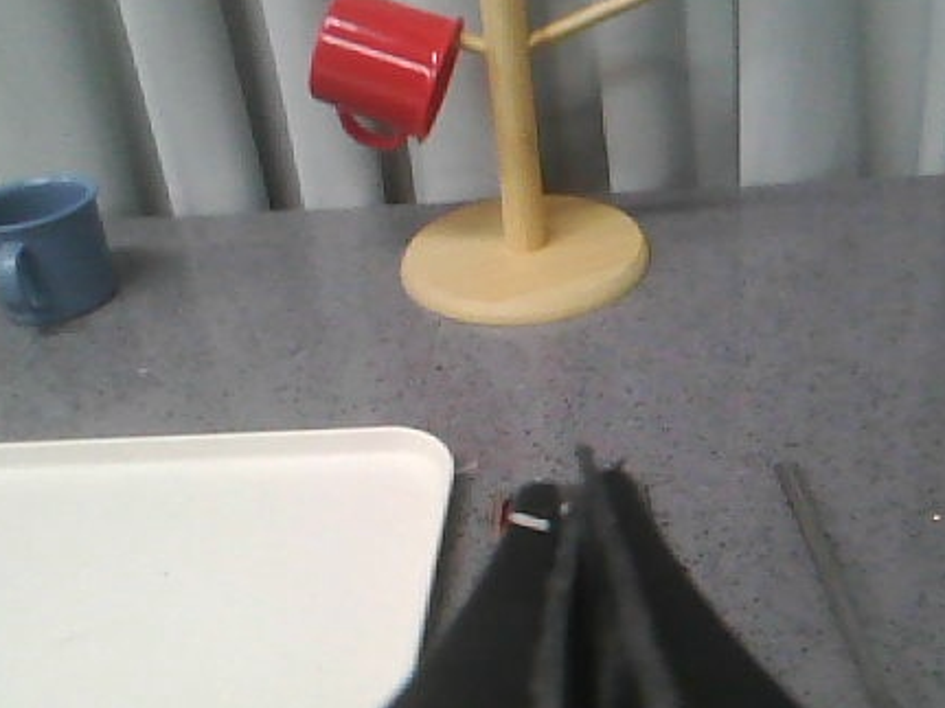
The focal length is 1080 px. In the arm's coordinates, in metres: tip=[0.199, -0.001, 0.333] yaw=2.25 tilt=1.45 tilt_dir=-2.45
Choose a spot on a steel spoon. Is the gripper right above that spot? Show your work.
Steel spoon: pixel (851, 634)
Where the gripper would land: below the image
Offset right in the image ≈ 0.072 m
Offset up in the image ≈ 0.195 m
Image right, in the arm's axes = (cos(yaw), sin(yaw)) = (cos(2.25), sin(2.25)) = (-0.628, 0.778)
Image up, in the arm's axes = (-sin(yaw), cos(yaw)) = (-0.778, -0.628)
Move = offset right * image right + offset up * image up = 0.072 * (-0.628, 0.778) + 0.195 * (-0.778, -0.628) = (-0.197, -0.066) m
New position = tip + move = (0.199, -0.001) + (-0.197, -0.066) = (0.002, -0.067) m
Length of the move = sqrt((-0.197)^2 + (-0.066)^2) = 0.208 m
Lined up (within 0.02 m)? 0.208 >= 0.02, so no
